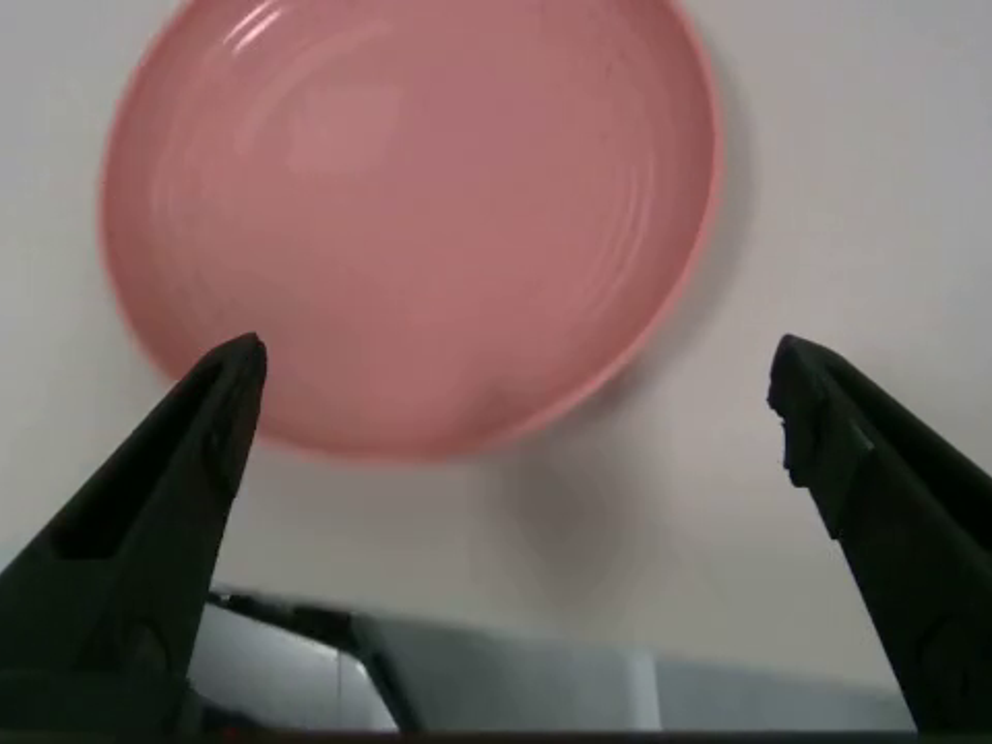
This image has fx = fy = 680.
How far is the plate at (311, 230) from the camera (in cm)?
18.5
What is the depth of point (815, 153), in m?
0.18
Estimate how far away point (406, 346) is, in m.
0.19
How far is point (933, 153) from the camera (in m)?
0.18
